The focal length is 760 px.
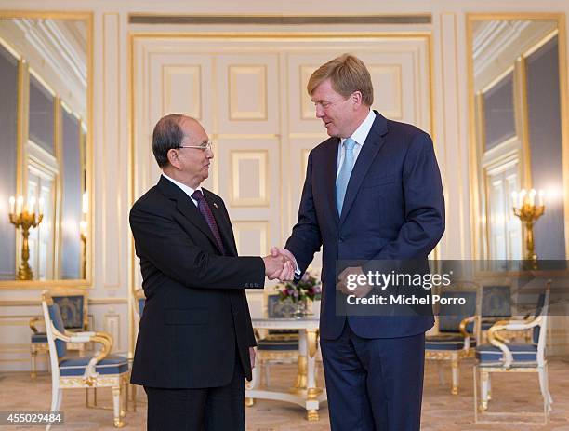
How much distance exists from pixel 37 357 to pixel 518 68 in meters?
5.99

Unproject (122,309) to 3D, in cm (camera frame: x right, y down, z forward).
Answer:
(-167, 97, 782)

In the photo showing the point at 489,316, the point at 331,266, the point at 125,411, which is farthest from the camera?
the point at 489,316

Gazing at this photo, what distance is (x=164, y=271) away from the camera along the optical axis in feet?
7.99

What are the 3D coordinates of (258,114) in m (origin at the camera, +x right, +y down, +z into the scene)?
(-0.28, -1.07, 8.09)

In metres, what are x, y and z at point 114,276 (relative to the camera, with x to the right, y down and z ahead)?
(-1.75, 0.62, 7.84)

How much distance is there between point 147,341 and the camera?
96.3 inches

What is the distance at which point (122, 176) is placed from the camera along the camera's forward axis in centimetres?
789

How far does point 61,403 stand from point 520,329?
3.52 m

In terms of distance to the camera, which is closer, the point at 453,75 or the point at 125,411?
the point at 125,411

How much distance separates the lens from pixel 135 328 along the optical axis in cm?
784

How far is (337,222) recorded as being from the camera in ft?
7.86

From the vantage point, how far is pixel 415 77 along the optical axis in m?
8.14

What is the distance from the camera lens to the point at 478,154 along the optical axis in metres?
8.07

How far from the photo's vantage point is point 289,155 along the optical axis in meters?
8.06

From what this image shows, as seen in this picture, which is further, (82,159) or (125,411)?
(82,159)

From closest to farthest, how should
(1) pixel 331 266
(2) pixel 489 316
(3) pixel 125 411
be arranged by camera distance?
1. (1) pixel 331 266
2. (3) pixel 125 411
3. (2) pixel 489 316

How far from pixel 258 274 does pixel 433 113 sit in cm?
595

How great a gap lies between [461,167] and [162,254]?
6089mm

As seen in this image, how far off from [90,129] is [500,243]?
14.7 ft

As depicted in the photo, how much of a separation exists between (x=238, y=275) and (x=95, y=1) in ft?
20.8

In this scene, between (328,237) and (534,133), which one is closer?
(328,237)

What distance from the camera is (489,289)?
23.0 ft
